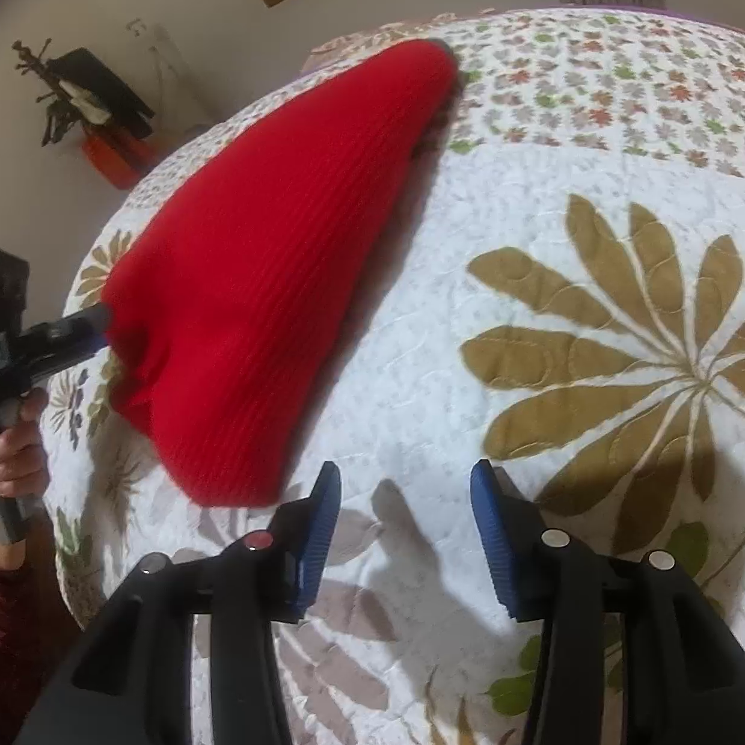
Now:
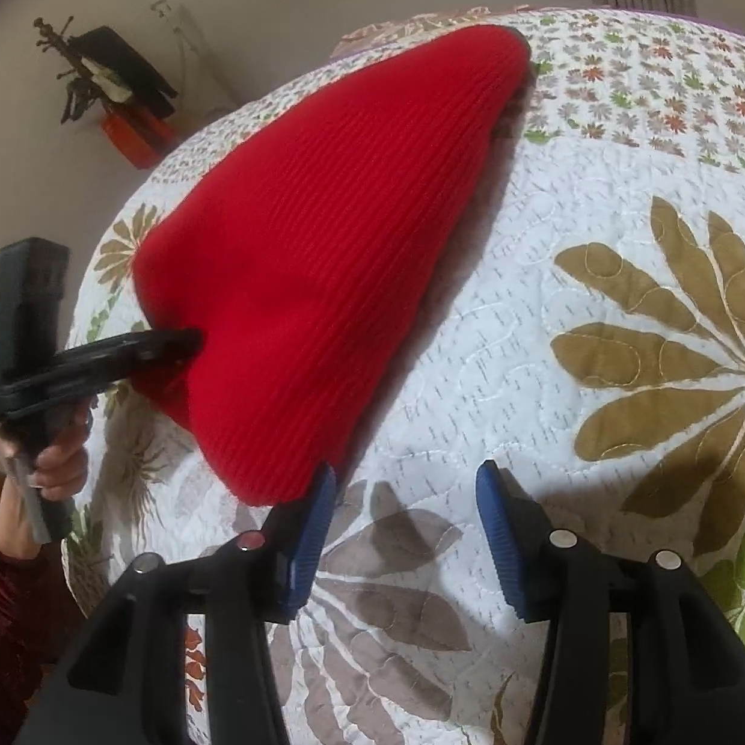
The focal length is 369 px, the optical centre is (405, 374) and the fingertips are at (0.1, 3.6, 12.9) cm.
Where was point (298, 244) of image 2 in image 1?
[232, 273]
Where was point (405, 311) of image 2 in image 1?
[325, 327]
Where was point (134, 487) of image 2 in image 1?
[117, 499]
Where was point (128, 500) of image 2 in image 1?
[112, 512]
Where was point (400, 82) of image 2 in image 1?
[337, 103]
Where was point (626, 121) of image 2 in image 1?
[549, 121]
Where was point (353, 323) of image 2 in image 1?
[276, 342]
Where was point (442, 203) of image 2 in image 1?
[352, 223]
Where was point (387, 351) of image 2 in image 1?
[312, 365]
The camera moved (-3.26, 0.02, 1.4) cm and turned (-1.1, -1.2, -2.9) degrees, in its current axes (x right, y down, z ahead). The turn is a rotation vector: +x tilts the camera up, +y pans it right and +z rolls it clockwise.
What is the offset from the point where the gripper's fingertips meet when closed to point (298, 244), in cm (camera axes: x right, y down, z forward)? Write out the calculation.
In image 1: (232, 273)
Lens distortion: too large to triangulate
Estimated depth ≈ 14.8 cm
Right of the camera ≈ -4.6 cm
Down from the camera ≈ -5.6 cm
From the fingertips = (right, down, depth) - fingertips = (-4.6, -5.6, 14.8) - (0.1, 3.6, 12.9) = (-4.7, -9.2, 1.9) cm
Between the fingers? no
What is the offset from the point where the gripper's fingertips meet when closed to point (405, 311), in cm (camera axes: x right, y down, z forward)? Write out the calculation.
In image 1: (325, 327)
Lens distortion: small
Corrected for the turn = (325, 327) rotated by (1.1, 1.2, 2.9) degrees = (335, 316)
Shift in x = 335 - 405 = -70 px
Pixels from centre = 335 - 405 = -70 px
Depth = (focal length * move right - pixels from centre * move ahead) / shift = (369 * (-3.26) - (-70) * 1.4) / (-70) = (-1202.94 - (-98)) / (-70) = -1104.94 / (-70) = 15.8 cm
Right of the camera = (x - centre x) * depth / focal length = (405 - 405) * 15.8 / 369 = 0.0 cm
Down from the camera = (y - centre y) * depth / focal length = (311 - 374) * 15.8 / 369 = -2.7 cm
From the fingertips = (right, down, depth) - fingertips = (0.0, -2.7, 15.8) - (0.1, 3.6, 12.9) = (-0.1, -6.3, 2.9) cm
Between the fingers? no
